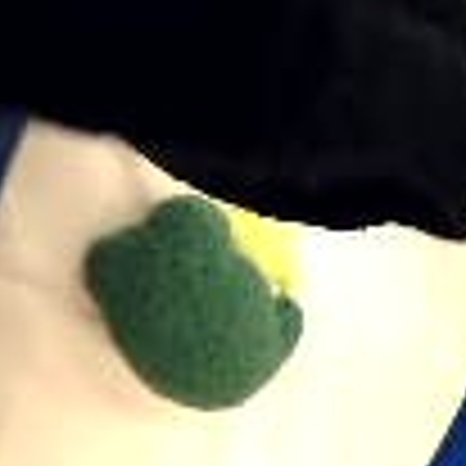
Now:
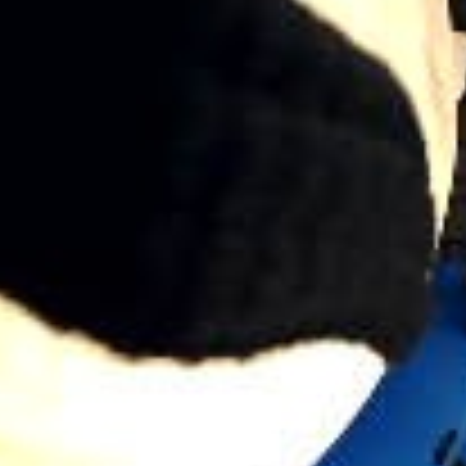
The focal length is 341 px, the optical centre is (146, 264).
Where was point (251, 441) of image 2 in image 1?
out of view
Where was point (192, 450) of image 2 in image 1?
out of view
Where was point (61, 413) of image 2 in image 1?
out of view
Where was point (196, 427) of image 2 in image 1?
out of view
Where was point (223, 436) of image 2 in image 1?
out of view
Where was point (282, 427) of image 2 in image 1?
out of view
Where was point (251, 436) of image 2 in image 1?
out of view
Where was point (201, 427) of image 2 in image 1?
out of view
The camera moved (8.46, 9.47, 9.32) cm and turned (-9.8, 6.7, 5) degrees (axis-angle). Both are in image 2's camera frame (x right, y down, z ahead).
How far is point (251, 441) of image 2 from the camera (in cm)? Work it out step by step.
Same point in image 1: out of view, so can't triangulate
Depth by eye ≈ 30.7 cm
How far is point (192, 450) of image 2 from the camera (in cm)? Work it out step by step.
Same point in image 1: out of view, so can't triangulate
Depth by eye ≈ 27.5 cm
